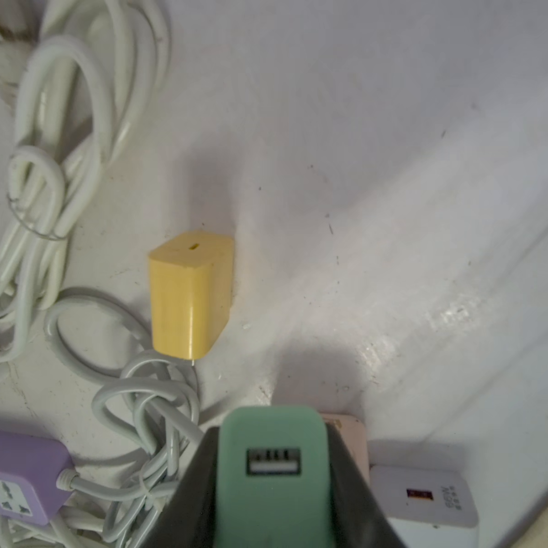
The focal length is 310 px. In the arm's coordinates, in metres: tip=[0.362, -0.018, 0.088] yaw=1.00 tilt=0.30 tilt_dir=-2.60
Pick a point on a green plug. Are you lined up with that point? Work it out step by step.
Green plug: at (275, 503)
Spot straight below the gripper: (308, 326)
Error right in the image ≈ 0.007 m (measured in the arm's xy plane; from this camera angle, the point appears left of the landing spot)
Error up in the image ≈ 0.008 m (measured in the arm's xy plane; from this camera angle, the point appears below the landing spot)
Image right, in the arm's axes = (cos(yaw), sin(yaw)) = (cos(1.00), sin(1.00)) = (0.540, 0.841)
Image up, in the arm's axes = (-sin(yaw), cos(yaw)) = (-0.841, 0.540)
Move = error right * image right + error up * image up = 0.007 * (0.540, 0.841) + 0.008 * (-0.841, 0.540) = (-0.003, 0.010) m
Goal = tip + move = (0.362, -0.018) + (-0.003, 0.010) = (0.359, -0.008) m
Distance to move = sqrt((-0.003)^2 + 0.010^2) = 0.010 m
Lined up (within 0.02 m)? 0.010 < 0.02, so yes
